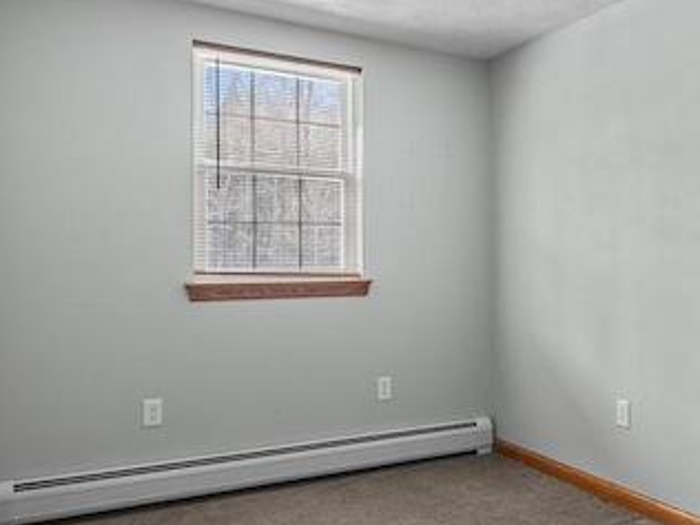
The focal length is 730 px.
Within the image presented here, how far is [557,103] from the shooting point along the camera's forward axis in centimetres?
364

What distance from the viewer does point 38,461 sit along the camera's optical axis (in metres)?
3.39

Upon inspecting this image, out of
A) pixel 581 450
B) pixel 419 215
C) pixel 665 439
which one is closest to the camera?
pixel 665 439

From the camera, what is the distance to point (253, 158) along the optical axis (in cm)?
381

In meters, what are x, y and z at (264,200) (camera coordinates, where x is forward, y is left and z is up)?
(3.85, 0.41, 0.32)

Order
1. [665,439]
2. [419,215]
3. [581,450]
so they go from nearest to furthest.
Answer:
[665,439] → [581,450] → [419,215]

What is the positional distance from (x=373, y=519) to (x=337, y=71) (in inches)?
89.1

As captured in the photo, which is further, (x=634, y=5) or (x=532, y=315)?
(x=532, y=315)

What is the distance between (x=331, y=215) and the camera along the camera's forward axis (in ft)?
13.1

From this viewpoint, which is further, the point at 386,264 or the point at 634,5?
the point at 386,264

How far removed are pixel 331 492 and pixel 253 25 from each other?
2.30 metres

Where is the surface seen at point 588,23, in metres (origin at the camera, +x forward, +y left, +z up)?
(3.40, -1.16, 1.17)

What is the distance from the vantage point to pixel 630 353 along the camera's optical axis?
3.15 m

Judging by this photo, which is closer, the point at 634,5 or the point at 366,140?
the point at 634,5

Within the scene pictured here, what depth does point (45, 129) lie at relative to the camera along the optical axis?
340 cm

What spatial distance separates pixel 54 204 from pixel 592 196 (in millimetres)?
2407

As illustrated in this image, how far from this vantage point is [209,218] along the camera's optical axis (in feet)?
12.2

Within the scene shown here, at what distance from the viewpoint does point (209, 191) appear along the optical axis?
12.2ft

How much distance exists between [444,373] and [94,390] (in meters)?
1.77

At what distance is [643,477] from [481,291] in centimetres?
151

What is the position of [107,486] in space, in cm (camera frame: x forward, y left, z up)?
(337, 100, -96)

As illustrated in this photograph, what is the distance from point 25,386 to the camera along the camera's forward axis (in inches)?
133

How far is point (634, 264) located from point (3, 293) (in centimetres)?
270
